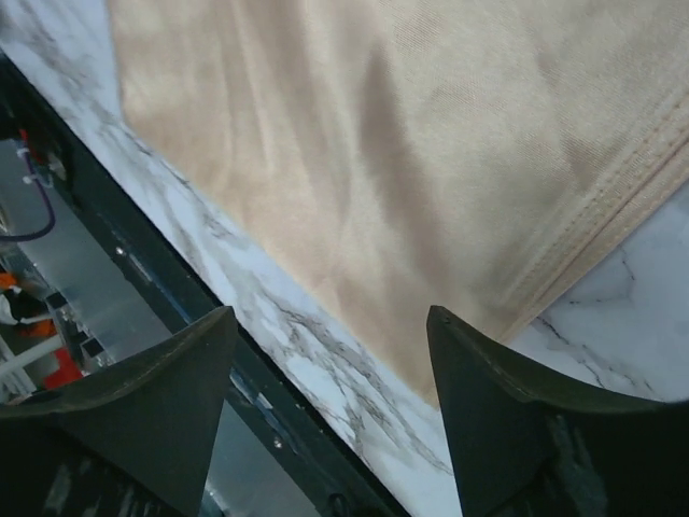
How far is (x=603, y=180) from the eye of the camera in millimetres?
115

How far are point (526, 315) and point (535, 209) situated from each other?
0.04 meters

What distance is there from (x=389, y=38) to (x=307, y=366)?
0.21 meters

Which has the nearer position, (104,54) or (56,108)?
(104,54)

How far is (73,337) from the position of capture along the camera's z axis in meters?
0.84

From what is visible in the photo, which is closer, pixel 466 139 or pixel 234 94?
pixel 466 139

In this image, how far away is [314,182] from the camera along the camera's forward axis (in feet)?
0.62

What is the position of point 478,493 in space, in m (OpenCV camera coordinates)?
(0.030, 0.053, 0.096)

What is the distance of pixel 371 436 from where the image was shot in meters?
0.27

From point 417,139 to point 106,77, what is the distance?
0.24m

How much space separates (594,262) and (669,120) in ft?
0.14

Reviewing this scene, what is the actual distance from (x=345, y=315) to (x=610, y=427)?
0.18m

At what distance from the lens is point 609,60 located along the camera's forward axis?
0.10 meters

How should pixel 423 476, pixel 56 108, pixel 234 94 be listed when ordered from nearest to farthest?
pixel 234 94 → pixel 423 476 → pixel 56 108

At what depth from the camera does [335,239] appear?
0.658ft

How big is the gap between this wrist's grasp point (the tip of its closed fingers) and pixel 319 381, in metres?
0.15

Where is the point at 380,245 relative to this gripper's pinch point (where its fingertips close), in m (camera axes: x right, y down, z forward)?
(0.020, -0.026, 0.033)

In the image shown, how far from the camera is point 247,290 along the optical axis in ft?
0.94

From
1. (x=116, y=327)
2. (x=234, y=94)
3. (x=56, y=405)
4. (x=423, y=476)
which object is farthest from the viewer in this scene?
(x=116, y=327)

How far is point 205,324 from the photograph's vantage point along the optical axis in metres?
0.12

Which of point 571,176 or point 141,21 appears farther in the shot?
point 141,21

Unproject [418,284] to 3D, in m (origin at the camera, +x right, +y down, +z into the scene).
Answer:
(0.030, 0.010, 0.179)

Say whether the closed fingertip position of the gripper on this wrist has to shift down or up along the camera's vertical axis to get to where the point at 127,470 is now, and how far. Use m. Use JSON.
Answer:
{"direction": "down", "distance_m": 0.019}

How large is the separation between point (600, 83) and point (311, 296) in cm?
17.0

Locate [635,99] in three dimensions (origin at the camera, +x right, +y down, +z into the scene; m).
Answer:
(0.071, -0.039, 0.102)

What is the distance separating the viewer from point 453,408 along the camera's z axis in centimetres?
11.7

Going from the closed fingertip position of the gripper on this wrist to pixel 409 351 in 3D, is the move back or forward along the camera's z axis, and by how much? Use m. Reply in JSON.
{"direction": "forward", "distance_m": 0.055}
